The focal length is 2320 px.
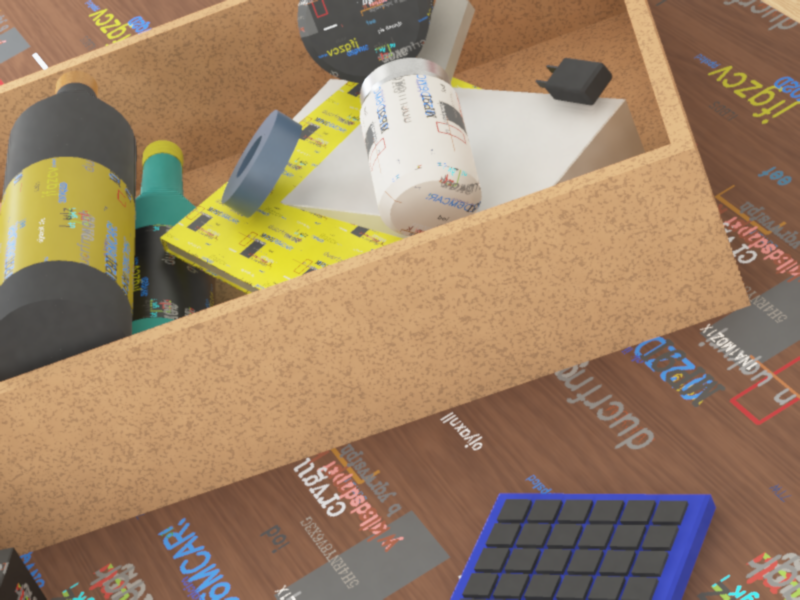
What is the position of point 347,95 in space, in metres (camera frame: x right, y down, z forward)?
(-0.036, -0.142, 1.606)

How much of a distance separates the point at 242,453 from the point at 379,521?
0.12 meters

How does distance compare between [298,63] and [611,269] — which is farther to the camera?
[298,63]

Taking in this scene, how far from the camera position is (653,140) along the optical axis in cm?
156.9

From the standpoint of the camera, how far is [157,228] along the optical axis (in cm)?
156.9

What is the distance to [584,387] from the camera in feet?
4.57

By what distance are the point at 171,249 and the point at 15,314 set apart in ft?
0.58

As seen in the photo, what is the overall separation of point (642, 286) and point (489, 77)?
0.37m

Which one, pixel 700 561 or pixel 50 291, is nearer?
pixel 700 561

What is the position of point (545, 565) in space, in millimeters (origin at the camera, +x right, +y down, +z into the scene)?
(79, 144, 1258)

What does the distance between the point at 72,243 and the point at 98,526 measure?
0.590 ft

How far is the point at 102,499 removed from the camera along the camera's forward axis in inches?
56.98

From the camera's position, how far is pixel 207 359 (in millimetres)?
1392

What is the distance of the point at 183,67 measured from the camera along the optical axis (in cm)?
171.7

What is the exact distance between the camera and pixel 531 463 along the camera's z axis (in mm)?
1356

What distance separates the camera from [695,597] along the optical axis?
1.22m

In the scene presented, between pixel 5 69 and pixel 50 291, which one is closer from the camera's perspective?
pixel 50 291
